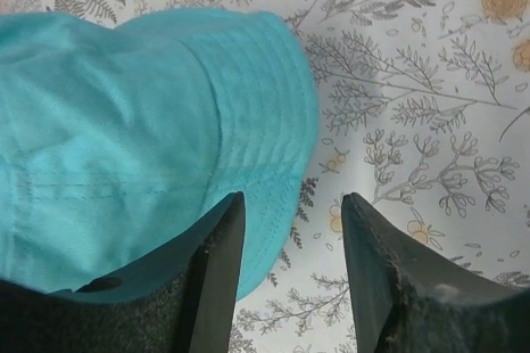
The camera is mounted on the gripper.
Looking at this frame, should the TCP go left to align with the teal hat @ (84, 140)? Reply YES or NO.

YES

